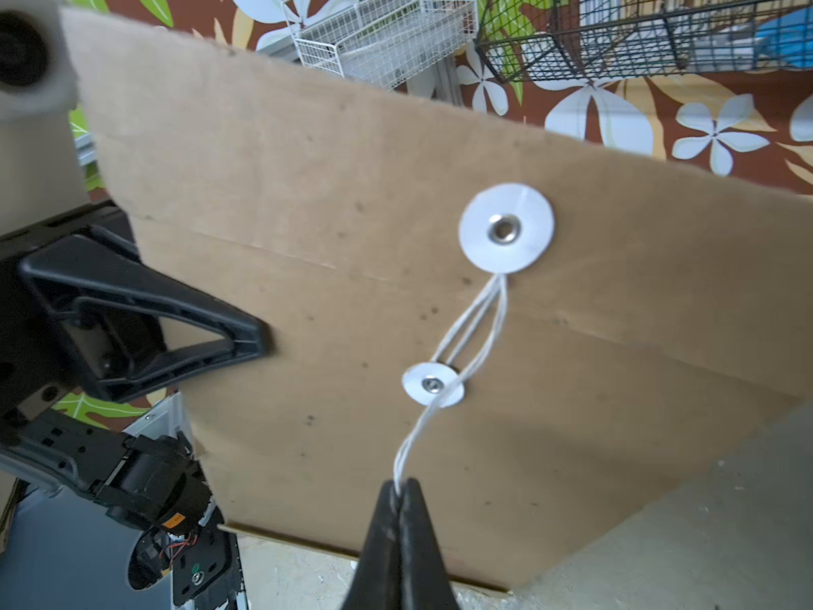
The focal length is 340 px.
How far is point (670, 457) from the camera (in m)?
0.120
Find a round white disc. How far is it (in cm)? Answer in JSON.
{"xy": [508, 217], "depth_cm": 8.2}
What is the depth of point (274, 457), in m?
0.185
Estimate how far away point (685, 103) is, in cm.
43.4
